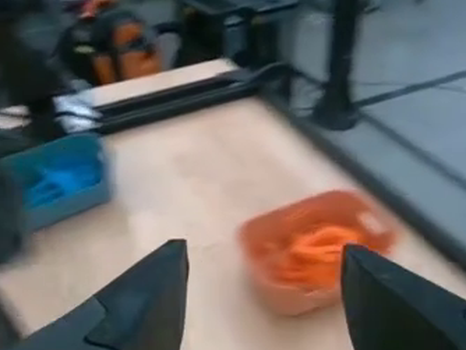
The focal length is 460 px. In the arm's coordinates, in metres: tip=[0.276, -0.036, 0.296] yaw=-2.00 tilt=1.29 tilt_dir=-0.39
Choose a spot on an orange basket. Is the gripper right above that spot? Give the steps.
Orange basket: pixel (293, 240)
Going straight down, the gripper lands: below the image
Error right in the image ≈ 0.029 m
Error up in the image ≈ 0.286 m
Image right, in the arm's axes = (cos(yaw), sin(yaw)) = (cos(-2.00), sin(-2.00)) = (-0.416, -0.909)
Image up, in the arm's axes = (-sin(yaw), cos(yaw)) = (0.909, -0.416)
Move = error right × image right + error up × image up = 0.029 × (-0.416, -0.909) + 0.286 × (0.909, -0.416) = (0.248, -0.145) m
Target = tip + move = (0.276, -0.036) + (0.248, -0.145) = (0.524, -0.181) m
Length of the move = √(0.248² + (-0.145)²) = 0.287 m
Lined up (within 0.02 m)? 0.287 ≥ 0.02, so no
